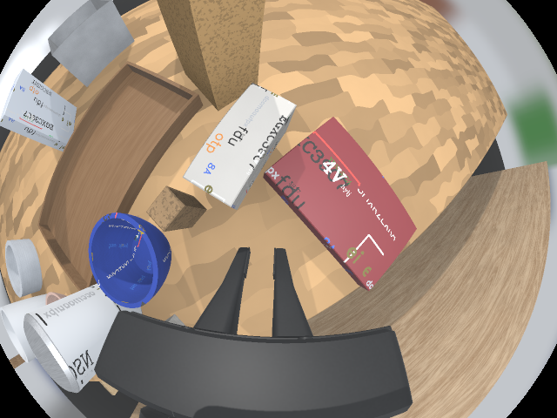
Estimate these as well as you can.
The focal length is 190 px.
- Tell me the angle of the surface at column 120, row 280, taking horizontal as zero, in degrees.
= 79
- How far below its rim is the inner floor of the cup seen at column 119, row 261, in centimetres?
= 5.0
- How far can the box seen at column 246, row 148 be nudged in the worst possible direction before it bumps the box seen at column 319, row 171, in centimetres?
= 0.5
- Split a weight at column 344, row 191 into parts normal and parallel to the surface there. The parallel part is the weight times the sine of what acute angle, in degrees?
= 0
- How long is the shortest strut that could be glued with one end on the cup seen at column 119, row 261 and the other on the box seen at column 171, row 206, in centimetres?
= 1.3
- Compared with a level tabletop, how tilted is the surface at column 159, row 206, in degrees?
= 0
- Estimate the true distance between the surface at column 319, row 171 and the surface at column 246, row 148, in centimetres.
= 6.6
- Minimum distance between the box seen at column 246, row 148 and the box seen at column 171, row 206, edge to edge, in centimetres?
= 1.0
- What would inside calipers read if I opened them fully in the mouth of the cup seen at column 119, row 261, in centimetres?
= 6.5
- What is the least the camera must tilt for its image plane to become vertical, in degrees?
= 82
